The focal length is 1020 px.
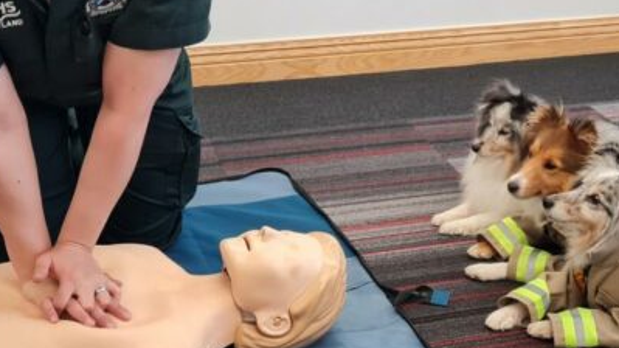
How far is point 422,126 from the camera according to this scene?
3.13 m

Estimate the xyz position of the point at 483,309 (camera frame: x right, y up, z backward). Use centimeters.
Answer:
(37, -29, -220)

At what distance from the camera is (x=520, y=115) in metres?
2.31

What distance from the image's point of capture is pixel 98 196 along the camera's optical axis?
1.87m

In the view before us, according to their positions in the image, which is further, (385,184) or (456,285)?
(385,184)

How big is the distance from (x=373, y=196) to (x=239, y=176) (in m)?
0.35

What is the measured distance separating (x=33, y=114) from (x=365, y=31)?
5.54ft

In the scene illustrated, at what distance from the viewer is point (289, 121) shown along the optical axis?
3.15 m

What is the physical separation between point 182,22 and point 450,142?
1377 millimetres

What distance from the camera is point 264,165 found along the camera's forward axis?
287cm

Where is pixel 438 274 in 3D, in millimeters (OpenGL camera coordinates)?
(293, -226, -2329)

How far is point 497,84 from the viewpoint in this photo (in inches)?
96.1

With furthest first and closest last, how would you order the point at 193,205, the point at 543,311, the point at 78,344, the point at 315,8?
1. the point at 315,8
2. the point at 193,205
3. the point at 543,311
4. the point at 78,344

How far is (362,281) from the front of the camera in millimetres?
2213

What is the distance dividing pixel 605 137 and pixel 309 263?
2.66 ft

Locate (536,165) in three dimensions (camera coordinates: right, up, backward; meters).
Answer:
(0.49, 0.02, -2.20)

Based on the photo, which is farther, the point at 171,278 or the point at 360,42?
the point at 360,42

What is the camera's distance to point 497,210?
243 centimetres

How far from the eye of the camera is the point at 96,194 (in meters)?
1.87

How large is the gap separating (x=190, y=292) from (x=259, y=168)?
0.91 m

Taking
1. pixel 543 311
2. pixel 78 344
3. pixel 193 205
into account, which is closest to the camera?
pixel 78 344

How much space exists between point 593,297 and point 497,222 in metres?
0.39

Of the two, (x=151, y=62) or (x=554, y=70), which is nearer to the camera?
(x=151, y=62)
